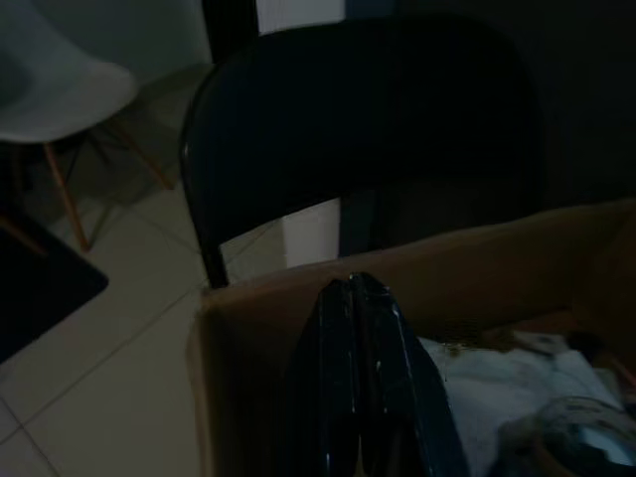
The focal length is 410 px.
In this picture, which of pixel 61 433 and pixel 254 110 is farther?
pixel 61 433

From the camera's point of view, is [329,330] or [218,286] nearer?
[329,330]

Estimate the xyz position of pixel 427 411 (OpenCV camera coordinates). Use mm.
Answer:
(17, 28, 65)

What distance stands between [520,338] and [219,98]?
0.409 m

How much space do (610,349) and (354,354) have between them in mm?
525

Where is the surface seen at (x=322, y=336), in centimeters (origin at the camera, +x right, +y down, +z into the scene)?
(0.1, 1.9, 8.0)

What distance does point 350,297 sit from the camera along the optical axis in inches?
3.62

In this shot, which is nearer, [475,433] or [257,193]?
[475,433]

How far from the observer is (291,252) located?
0.871 metres

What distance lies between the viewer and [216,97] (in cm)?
39.4

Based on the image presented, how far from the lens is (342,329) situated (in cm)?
8.2

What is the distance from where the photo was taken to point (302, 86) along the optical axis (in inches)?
16.56

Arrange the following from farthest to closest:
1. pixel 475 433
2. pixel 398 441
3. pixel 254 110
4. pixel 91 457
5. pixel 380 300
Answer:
pixel 91 457, pixel 254 110, pixel 475 433, pixel 380 300, pixel 398 441

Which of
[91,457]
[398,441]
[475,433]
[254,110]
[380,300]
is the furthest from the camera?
[91,457]

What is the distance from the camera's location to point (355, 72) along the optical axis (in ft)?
1.428

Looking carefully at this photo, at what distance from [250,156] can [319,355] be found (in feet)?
1.183

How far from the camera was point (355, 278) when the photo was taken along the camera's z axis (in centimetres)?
9.9

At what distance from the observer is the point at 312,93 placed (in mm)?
425

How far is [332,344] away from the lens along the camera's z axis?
3.09 inches

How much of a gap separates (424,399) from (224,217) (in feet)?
1.219

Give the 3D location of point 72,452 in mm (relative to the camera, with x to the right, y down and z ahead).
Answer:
(-483, 423, 806)

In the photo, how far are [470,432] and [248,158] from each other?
31.5 cm

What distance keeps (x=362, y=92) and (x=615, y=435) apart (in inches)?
14.94
